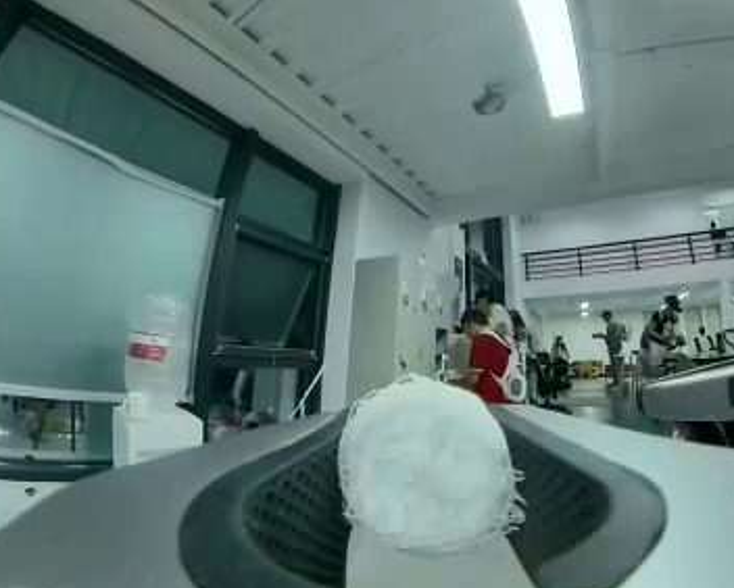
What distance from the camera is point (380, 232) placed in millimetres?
2750

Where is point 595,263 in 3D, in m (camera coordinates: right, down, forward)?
(3.467, -0.406, 4.061)

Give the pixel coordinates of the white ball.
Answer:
[424,466]

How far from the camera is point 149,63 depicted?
4.573 feet

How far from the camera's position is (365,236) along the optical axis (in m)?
2.57

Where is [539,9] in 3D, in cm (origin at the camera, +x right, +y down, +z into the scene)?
(67.5, -116.7, 87.2)

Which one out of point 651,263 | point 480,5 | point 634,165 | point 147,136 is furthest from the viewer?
point 651,263

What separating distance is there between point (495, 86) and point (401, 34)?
62.2 cm

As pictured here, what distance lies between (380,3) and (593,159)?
2.27m

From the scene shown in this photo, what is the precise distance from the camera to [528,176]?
2.74 metres

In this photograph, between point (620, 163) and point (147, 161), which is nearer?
point (147, 161)

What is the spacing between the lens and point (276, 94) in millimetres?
1784

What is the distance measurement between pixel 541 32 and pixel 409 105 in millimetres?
1167

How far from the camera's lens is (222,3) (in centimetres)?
128.8

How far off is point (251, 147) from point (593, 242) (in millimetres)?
4766

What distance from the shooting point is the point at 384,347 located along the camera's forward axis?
83.96 inches

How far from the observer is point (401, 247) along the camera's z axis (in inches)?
118.58

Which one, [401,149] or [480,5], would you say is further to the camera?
[401,149]
